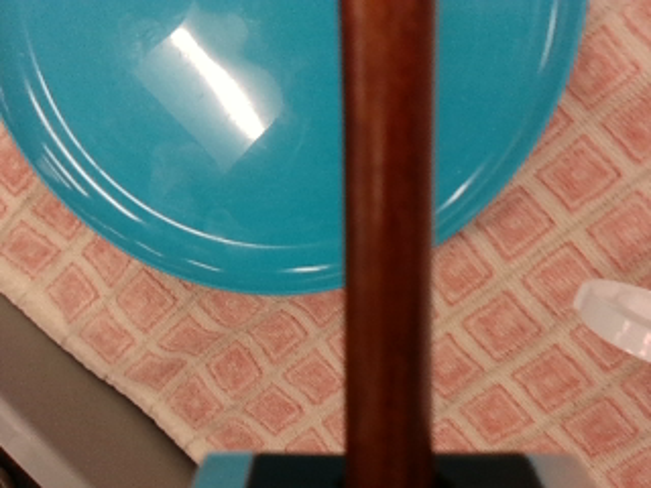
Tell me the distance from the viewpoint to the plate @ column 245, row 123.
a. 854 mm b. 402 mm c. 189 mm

c.

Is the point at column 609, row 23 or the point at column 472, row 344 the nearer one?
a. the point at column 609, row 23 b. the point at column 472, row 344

a.

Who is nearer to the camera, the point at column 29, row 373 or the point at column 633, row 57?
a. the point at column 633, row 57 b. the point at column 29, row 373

a.

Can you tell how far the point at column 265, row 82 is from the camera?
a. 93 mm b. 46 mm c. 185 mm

c.

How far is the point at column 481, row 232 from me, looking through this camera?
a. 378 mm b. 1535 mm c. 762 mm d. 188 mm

d.

